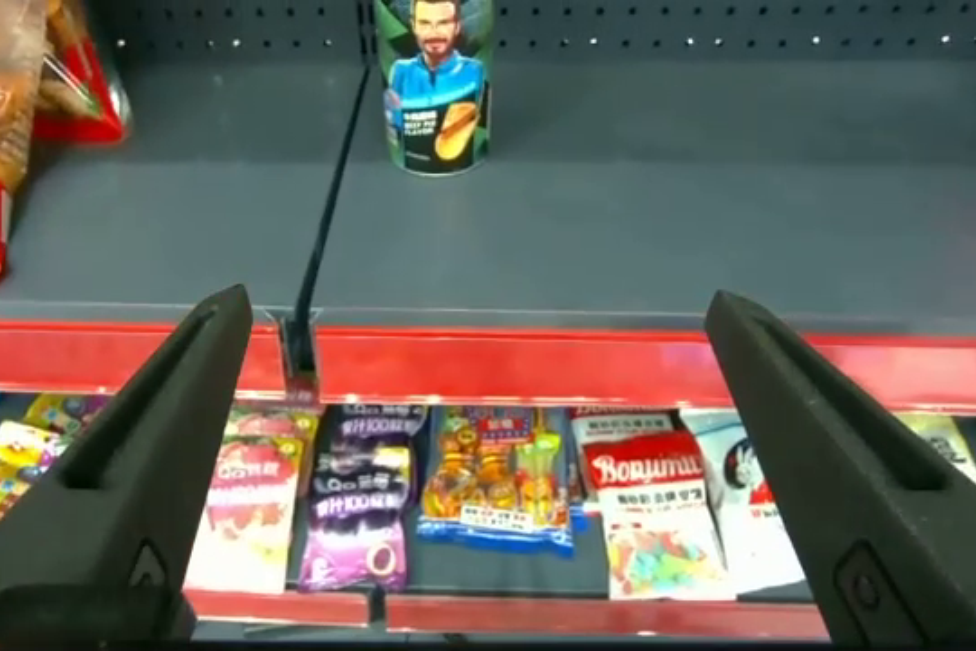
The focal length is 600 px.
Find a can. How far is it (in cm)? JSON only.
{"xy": [432, 33], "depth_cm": 30.4}
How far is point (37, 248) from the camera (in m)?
0.332
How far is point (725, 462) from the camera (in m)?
0.632
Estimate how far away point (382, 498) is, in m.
0.644
